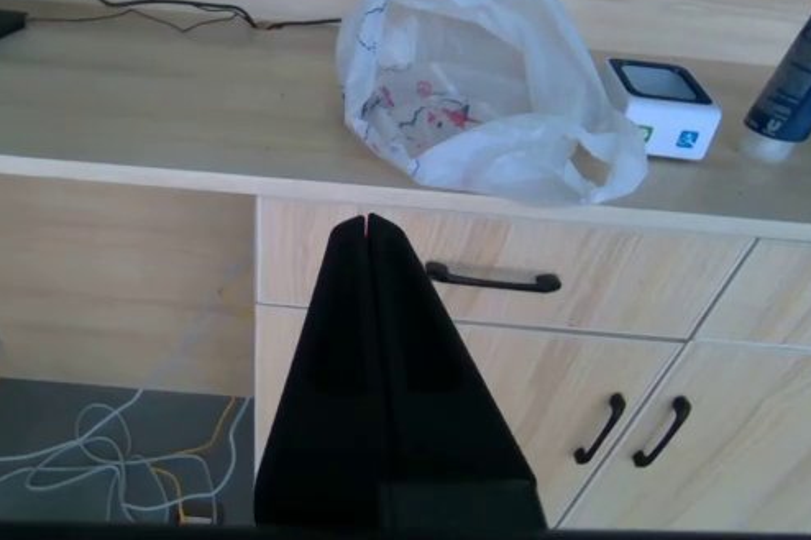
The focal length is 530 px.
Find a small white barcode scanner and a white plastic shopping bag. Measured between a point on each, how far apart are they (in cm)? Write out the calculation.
Small white barcode scanner: pixel (665, 104), depth ≈ 52.1 cm
White plastic shopping bag: pixel (476, 73), depth ≈ 63.2 cm
Gap across the image ≈ 17.0 cm
Depth gap = 63.2 - 52.1 = 11.1 cm
Distance = √(gap across the image² + depth gap²) = √(17.0² + 11.1²) = 20.3 cm
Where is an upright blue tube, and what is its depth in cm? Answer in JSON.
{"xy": [797, 73], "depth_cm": 52.2}
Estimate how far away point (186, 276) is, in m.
1.192
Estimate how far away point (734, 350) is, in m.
0.562
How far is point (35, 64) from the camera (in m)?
0.606
